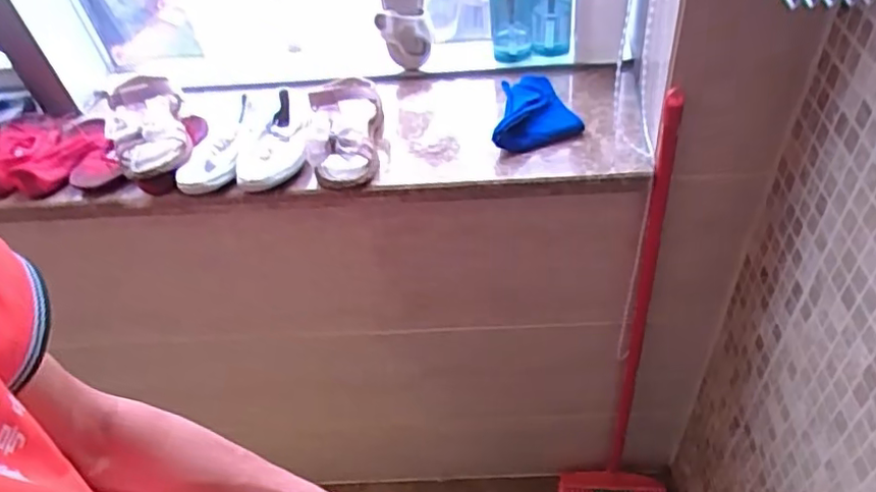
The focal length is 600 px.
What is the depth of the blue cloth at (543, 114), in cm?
83.0
